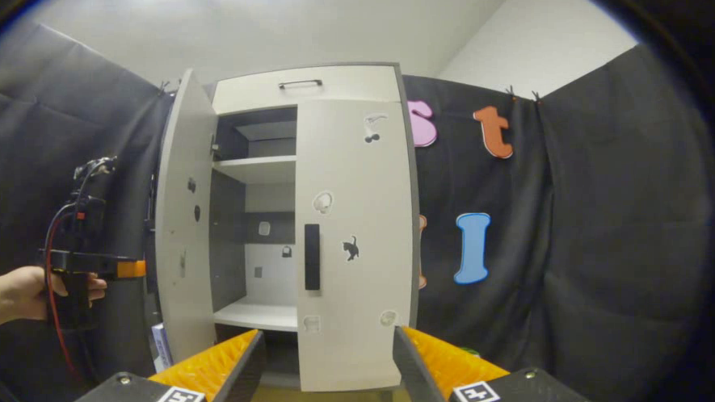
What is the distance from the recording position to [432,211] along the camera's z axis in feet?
3.140

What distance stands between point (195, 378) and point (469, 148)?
1.138 meters

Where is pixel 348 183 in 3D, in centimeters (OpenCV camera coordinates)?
(-1.9, -4.4, 57.9)

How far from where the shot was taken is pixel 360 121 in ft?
1.984

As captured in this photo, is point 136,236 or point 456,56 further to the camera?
point 456,56

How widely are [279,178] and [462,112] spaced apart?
2.772 feet

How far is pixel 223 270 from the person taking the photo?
61.4cm

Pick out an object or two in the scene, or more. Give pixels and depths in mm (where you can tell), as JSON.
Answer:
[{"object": "white cabinet", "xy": [292, 228]}, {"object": "shelves", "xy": [254, 169], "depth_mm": 642}]

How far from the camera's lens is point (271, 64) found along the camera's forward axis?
6.682 feet

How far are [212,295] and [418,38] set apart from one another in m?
2.493

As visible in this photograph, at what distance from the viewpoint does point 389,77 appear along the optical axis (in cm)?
64.1

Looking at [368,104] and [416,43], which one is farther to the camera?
[416,43]

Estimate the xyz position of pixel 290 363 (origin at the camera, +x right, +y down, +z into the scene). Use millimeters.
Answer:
(-193, 567, 632)

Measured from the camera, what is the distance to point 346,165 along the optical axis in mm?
585

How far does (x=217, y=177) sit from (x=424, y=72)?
253.8cm

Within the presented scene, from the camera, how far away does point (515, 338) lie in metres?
0.893

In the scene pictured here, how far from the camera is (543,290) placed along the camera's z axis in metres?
0.930

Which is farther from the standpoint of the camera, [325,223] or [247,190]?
[247,190]
